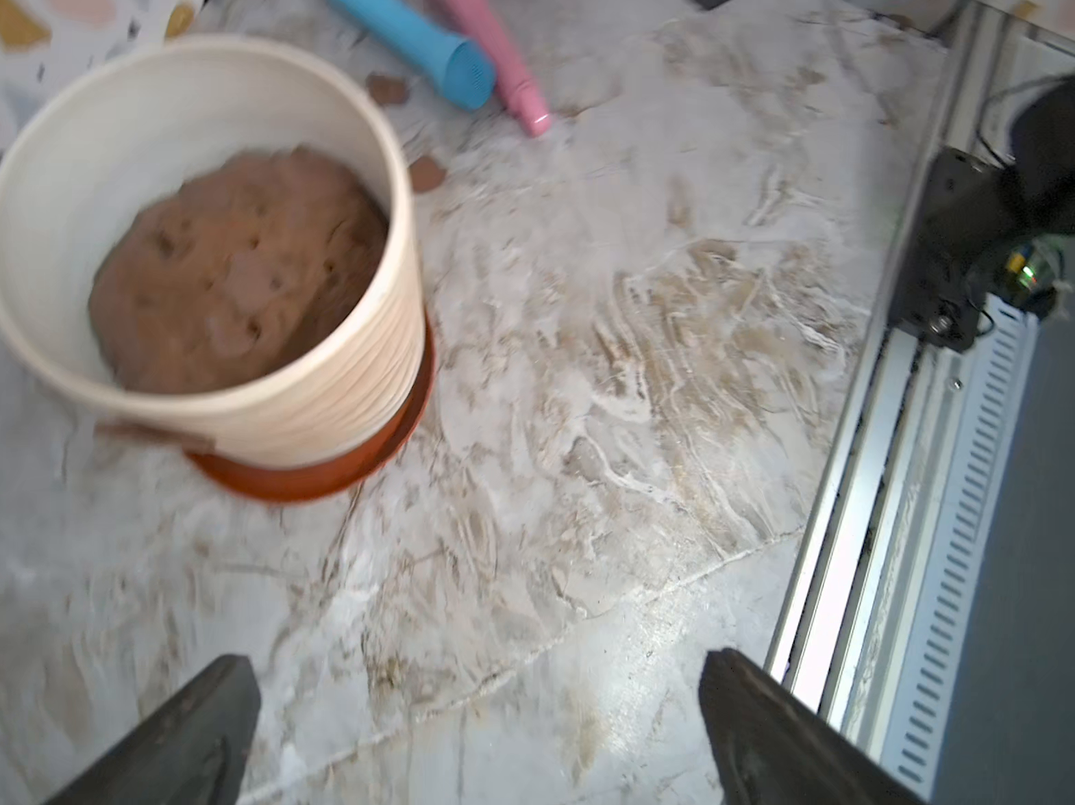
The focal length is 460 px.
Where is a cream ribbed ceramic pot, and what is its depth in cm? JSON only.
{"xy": [148, 122], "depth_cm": 26.5}
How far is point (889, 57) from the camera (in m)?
0.495
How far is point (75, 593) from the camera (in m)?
0.341
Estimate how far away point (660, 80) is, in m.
0.476
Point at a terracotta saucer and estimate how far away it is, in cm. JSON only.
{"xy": [312, 482], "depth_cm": 35.3}
